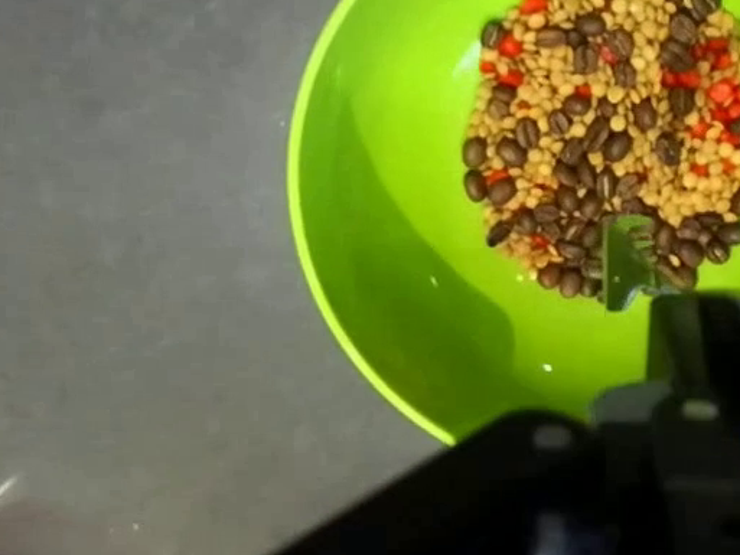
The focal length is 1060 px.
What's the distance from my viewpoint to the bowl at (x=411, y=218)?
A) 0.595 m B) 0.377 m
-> B
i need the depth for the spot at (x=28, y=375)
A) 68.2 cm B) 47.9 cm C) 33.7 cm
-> B
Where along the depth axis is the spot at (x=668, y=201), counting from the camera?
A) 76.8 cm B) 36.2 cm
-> B
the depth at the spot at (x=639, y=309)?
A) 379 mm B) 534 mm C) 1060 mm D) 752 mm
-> A
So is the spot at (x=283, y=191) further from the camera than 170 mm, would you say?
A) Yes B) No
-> A
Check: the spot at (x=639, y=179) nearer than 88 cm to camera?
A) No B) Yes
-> B
